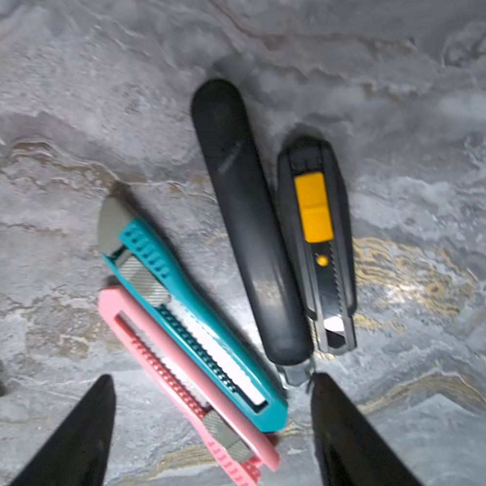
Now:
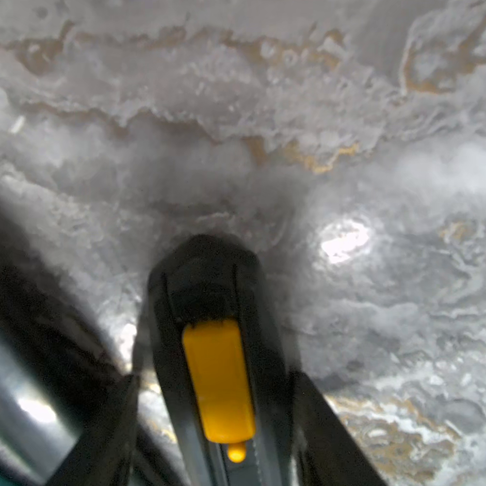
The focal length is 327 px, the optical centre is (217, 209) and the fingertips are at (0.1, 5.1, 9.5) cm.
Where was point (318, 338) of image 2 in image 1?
[390, 201]
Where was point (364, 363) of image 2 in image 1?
[416, 220]
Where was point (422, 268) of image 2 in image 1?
[452, 161]
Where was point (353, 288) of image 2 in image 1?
[412, 170]
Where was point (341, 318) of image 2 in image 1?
[404, 189]
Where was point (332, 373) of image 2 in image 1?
[396, 225]
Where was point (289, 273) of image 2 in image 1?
[376, 158]
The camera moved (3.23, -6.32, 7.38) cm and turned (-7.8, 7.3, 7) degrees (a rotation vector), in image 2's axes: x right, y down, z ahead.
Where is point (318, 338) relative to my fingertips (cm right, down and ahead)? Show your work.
Match in image 1: (390, 201)
Lens distortion: small
Corrected for the turn = (390, 201) rotated by (7.8, -7.3, -7) degrees = (337, 140)
Disparity in y = 140 − 338 = -198 px
Pixels from centre = 140 − 209 = -69 px
Depth = (focal length × move down − pixels from centre × move ahead) ÷ disparity = (327 × (-6.32) − (-69) × 7.38) ÷ (-198) = (-2066.64 − (-509.22)) ÷ (-198) = -1557.42 ÷ (-198) = 7.9 cm
Right of the camera ≈ 2.5 cm
Down from the camera ≈ 2.9 cm
From the fingertips = (right, down, depth) − fingertips = (2.5, 2.9, 7.9) − (0.1, 5.1, 9.5) = (2.4, -2.2, -1.6) cm
Between the fingers? no
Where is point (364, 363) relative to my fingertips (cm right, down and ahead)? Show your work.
Match in image 1: (416, 220)
Lens distortion: small
Corrected for the turn = (416, 220) rotated by (7.8, -7.3, -7) degrees = (362, 156)
Disparity in y = 156 − 363 = -207 px
Pixels from centre = 156 − 209 = -53 px
Depth = (focal length × move down − pixels from centre × move ahead) ÷ disparity = (327 × (-6.32) − (-53) × 7.38) ÷ (-207) = (-2066.64 − (-391.14)) ÷ (-207) = -1675.5 ÷ (-207) = 8.1 cm
Right of the camera ≈ 3.7 cm
Down from the camera ≈ 3.6 cm
From the fingertips = (right, down, depth) − fingertips = (3.7, 3.6, 8.1) − (0.1, 5.1, 9.5) = (3.6, -1.5, -1.4) cm
Between the fingers? no
